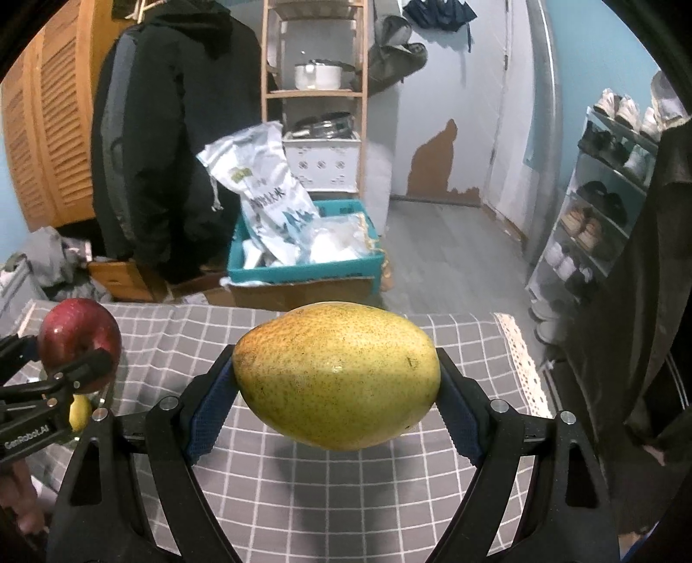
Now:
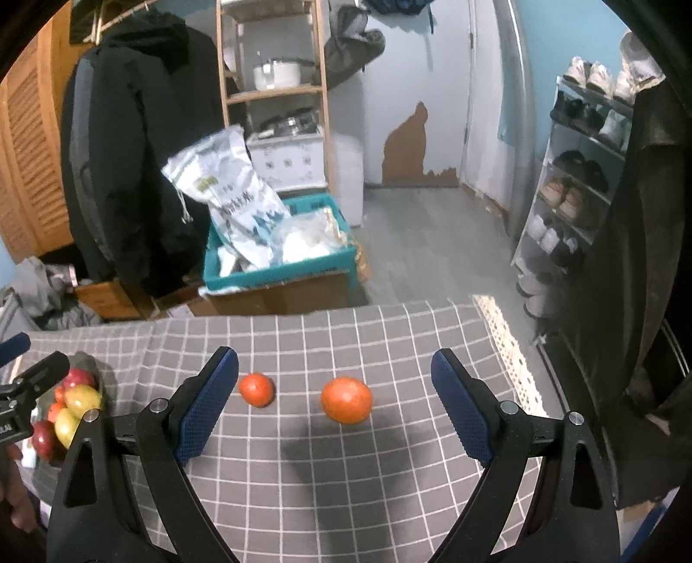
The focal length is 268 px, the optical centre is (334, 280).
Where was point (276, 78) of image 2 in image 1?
[317, 79]
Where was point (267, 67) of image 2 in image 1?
[310, 67]
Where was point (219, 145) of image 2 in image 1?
[257, 138]
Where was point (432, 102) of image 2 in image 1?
[462, 121]
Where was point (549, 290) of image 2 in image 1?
[561, 318]
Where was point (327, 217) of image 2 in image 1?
[359, 221]
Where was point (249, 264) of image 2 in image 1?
[274, 260]
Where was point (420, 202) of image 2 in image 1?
[442, 219]
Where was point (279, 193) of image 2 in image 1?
[310, 193]
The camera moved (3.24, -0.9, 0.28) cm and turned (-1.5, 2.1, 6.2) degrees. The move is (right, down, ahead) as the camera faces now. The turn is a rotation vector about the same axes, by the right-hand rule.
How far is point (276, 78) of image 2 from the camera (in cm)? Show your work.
Same point in image 1: (317, 79)
Lens distortion: too large to triangulate
Estimated depth ≈ 58.9 cm
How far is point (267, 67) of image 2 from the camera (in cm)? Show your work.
Same point in image 1: (310, 67)
Lens distortion: too large to triangulate
Estimated depth ≈ 55.9 cm
